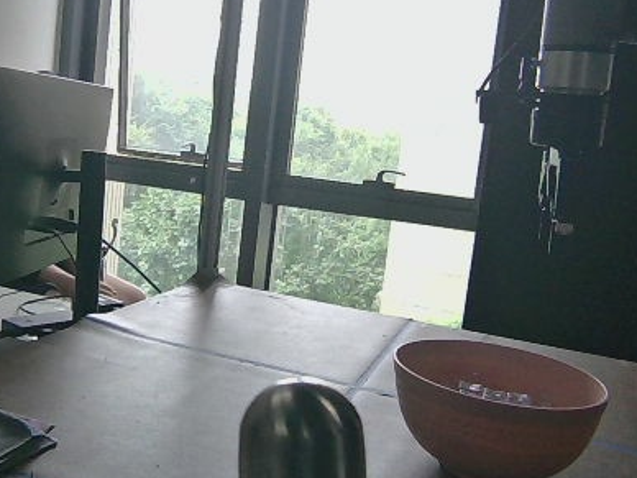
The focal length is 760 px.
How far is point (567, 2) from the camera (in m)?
0.78
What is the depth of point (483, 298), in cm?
212.5
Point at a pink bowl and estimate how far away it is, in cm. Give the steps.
Position in the image: (526, 411)
Edges: (400, 398), (592, 433)
Apparent size = sqrt((592 - 400)^2 + (433 - 398)^2) = 195 px
Physical size: about 16.4 cm
Distance = focal length * physical size / apparent size = 760 * 16.4 / 195 = 63.9 cm
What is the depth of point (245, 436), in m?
0.15
